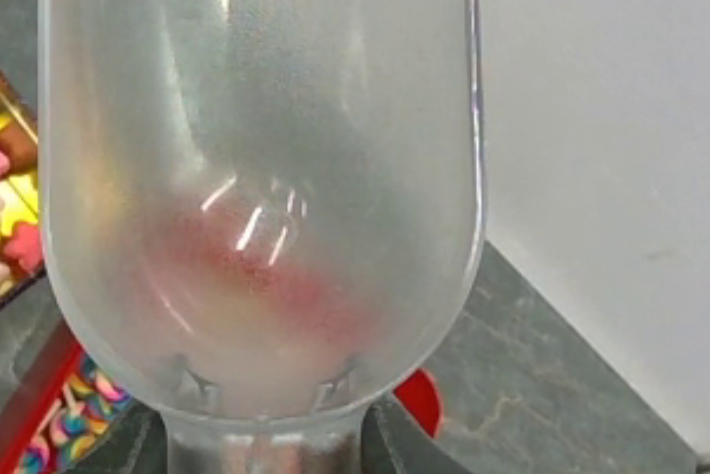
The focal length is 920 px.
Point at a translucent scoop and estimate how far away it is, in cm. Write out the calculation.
Pixel: (260, 93)
Edges: (50, 268), (472, 268)
Span in the image = 472 - 50 = 422 px
Actual span ~ 5.8 cm
Distance from the camera = focal length * actual span / span in the image = 920 * 5.8 / 422 = 12.6 cm
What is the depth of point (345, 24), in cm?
12.7
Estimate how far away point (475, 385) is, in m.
0.594
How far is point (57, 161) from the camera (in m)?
0.126
